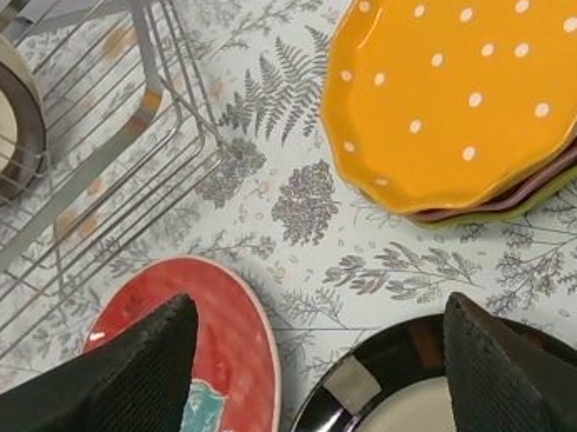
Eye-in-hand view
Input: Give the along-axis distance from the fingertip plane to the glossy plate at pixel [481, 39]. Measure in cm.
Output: The glossy plate at pixel [481, 39] is 23.0 cm ahead.
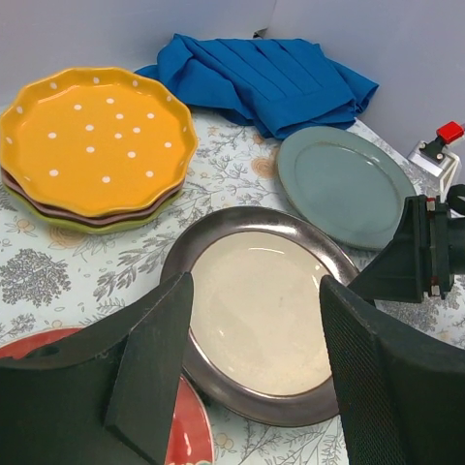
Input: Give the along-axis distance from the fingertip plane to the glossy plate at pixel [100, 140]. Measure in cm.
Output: The glossy plate at pixel [100, 140] is 25.6 cm ahead.
